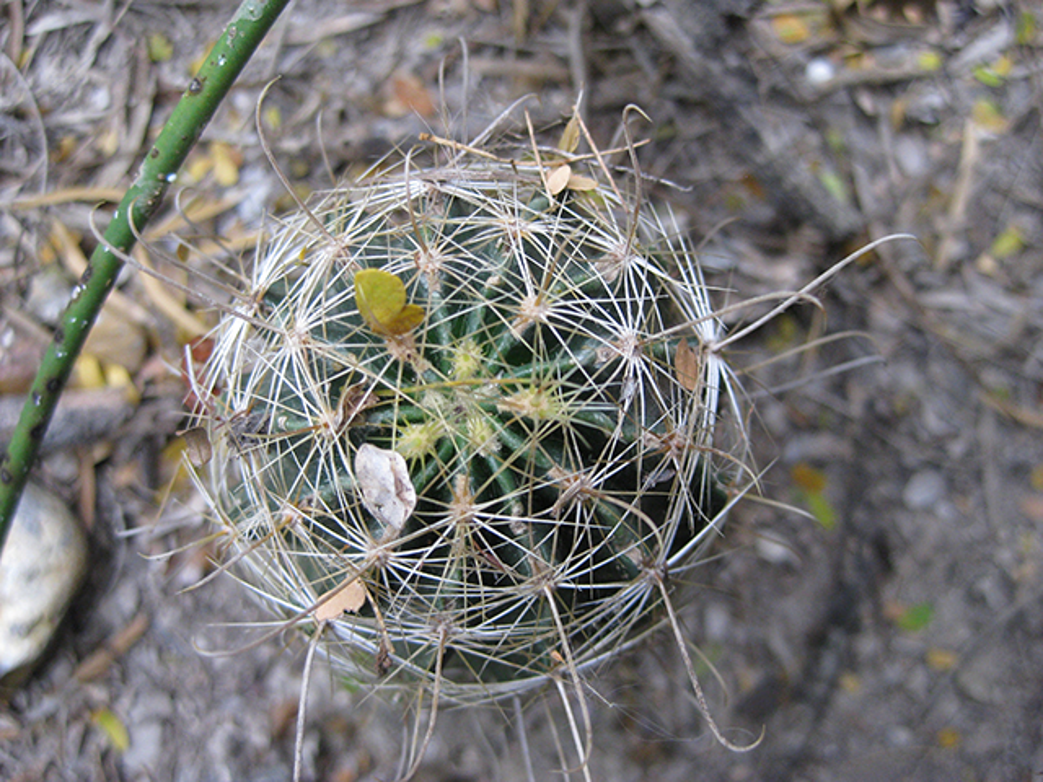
the depth at the cactus crown (inches)? Just the number.

6.1

So which is further, the yellow leaf near (x=385, y=303) or point (x=719, y=499)?

point (x=719, y=499)

need distance the yellow leaf near (x=385, y=303) to the cactus crown near (x=470, y=422)
Give it in inches. Just the number.

0.9

